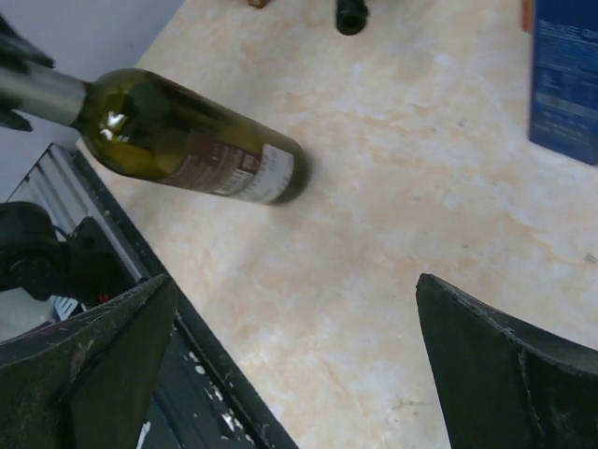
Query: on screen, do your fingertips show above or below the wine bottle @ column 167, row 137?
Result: below
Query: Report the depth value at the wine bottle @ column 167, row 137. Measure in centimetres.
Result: 26.3 cm
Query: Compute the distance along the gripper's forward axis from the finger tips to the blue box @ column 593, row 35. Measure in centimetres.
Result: 12.2 cm
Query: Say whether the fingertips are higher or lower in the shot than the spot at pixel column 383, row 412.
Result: higher
